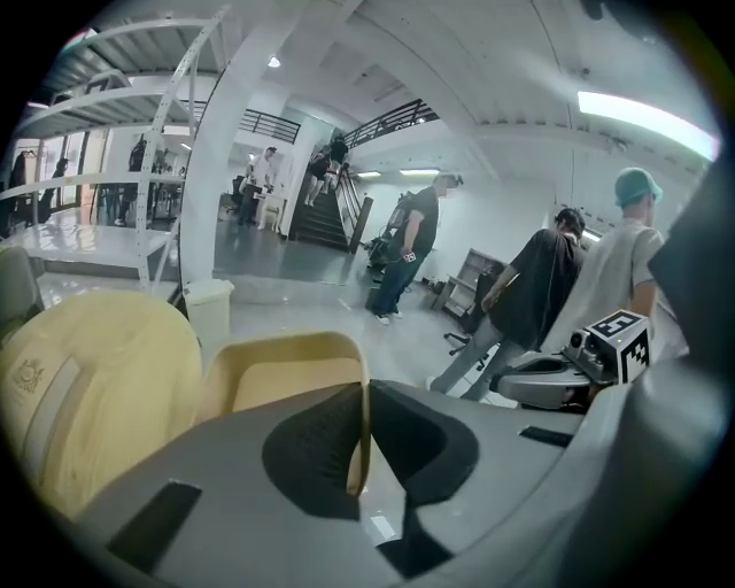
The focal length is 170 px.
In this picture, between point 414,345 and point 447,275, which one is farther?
point 447,275

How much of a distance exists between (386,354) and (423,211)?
137.7cm

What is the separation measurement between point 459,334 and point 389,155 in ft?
13.54

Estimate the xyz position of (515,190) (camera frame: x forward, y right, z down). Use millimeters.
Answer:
(2186, 2536, -1770)

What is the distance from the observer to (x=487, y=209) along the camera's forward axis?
2.62m

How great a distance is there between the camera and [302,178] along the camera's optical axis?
261.3cm

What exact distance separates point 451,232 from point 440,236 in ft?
0.86

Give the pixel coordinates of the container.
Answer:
(280, 374)

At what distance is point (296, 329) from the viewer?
1444mm

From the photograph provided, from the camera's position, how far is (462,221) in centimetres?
300.7

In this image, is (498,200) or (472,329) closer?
(472,329)

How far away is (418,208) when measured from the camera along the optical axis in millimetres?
1475

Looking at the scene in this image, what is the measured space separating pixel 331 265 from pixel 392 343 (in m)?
1.39

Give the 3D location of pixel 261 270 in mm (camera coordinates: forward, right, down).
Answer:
(1541, -1053, -216)

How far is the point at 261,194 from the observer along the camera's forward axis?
115.87 inches

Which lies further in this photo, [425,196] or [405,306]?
[405,306]

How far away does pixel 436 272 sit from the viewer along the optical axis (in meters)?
3.39

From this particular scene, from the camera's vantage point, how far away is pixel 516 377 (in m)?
0.13
